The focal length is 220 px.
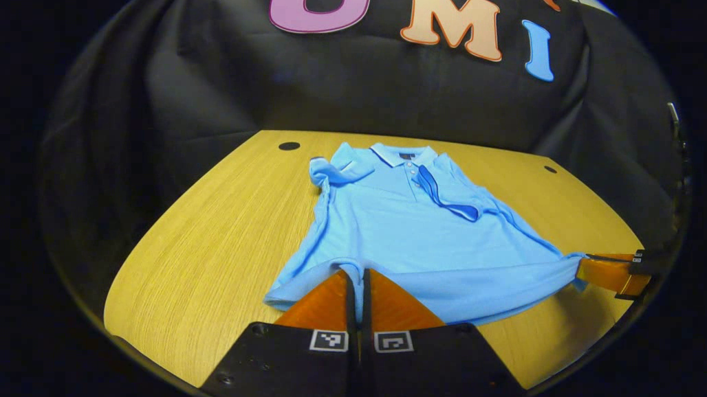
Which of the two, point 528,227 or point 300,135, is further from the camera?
point 300,135

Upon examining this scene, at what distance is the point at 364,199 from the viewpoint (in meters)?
0.335

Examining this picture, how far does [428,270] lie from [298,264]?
14.2cm

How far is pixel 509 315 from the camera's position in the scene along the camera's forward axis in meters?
0.156

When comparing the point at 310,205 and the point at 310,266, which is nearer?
the point at 310,266

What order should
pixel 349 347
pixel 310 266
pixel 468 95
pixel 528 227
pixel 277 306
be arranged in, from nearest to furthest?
pixel 349 347 → pixel 277 306 → pixel 310 266 → pixel 528 227 → pixel 468 95

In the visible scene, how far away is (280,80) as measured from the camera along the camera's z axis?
488mm

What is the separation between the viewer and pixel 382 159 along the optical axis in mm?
447

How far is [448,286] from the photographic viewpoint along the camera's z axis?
170 mm

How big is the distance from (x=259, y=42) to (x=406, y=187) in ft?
1.879

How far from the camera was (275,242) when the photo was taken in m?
0.252

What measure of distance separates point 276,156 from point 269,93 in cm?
23.9

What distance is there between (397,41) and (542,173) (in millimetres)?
580

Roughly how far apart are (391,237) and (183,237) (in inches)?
11.11

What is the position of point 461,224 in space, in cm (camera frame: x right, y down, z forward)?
(15.5, 4.4, 28.9)

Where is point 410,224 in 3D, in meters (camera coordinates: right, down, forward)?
(0.077, 0.042, 0.291)

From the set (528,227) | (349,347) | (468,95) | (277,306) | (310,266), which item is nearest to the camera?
(349,347)

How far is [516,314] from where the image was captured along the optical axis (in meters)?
0.155

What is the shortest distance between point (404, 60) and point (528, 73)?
17.31 inches

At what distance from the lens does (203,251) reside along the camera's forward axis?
0.221m

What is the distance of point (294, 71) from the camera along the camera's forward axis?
47.3 centimetres

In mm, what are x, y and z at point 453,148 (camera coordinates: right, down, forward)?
(280, -158, 555)

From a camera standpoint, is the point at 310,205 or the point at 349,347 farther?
the point at 310,205
